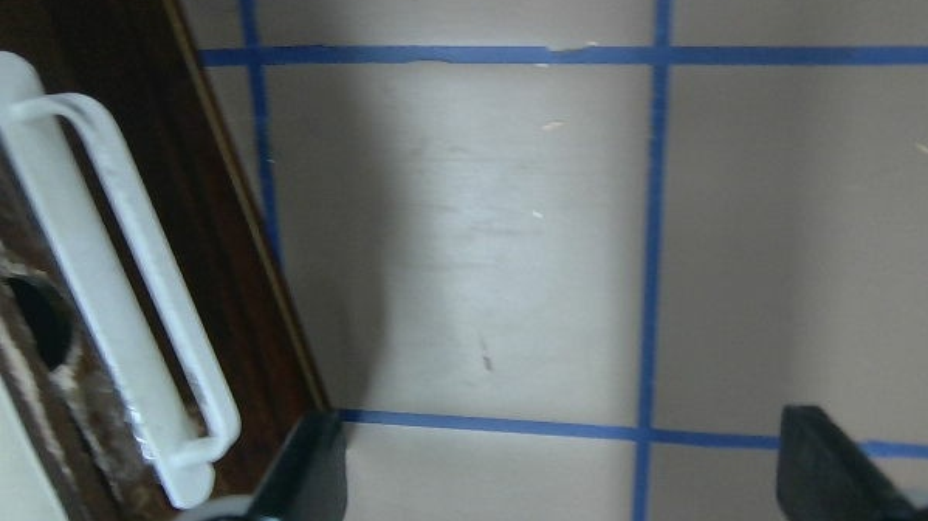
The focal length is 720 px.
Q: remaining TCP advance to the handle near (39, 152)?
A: 131 millimetres forward.
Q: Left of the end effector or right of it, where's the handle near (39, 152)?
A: That's left.
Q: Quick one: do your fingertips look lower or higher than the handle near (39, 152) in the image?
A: In the image, the fingertips appear lower than the handle near (39, 152).
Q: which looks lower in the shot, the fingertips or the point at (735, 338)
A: The fingertips are lower in the shot.
